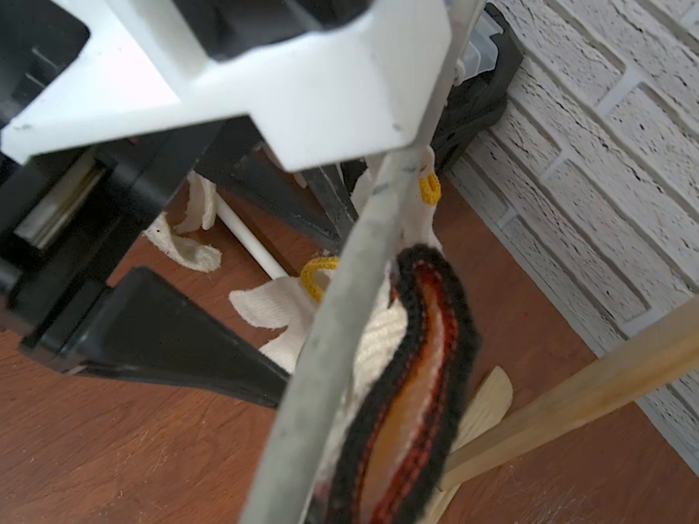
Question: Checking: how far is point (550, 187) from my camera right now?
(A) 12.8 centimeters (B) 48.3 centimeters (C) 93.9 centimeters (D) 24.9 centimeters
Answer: B

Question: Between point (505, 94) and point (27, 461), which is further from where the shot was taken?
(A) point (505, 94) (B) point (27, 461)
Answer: A

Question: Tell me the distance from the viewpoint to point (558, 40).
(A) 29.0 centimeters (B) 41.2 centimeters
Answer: B

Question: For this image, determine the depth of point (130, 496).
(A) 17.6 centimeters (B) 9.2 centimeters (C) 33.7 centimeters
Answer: C

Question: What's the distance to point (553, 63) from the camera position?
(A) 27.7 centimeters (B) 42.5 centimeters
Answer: B

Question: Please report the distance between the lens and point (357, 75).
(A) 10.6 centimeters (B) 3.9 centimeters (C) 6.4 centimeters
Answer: C

